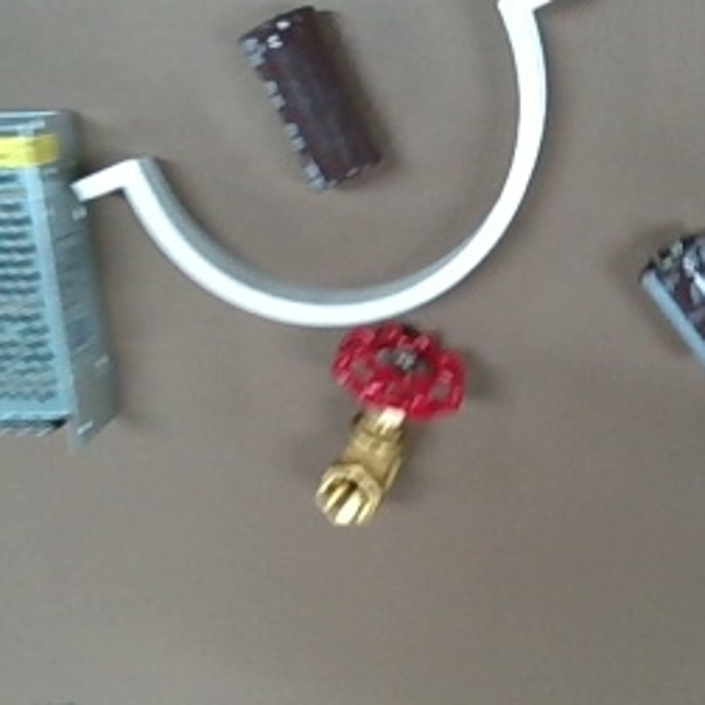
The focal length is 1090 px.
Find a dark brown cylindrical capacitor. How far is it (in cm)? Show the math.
Position in the image: (314, 104)
Edges: (276, 19), (358, 178)
Size in pixels = √((358 − 276)² + (178 − 19)²) = 179 px
Real size ≈ 6.3 cm
Depth = focal length × real size ÷ size in pixels = 1090 × 6.3 ÷ 179 = 38.4 cm
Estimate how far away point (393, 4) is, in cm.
39.8
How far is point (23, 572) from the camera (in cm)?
49.6
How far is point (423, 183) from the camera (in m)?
0.419
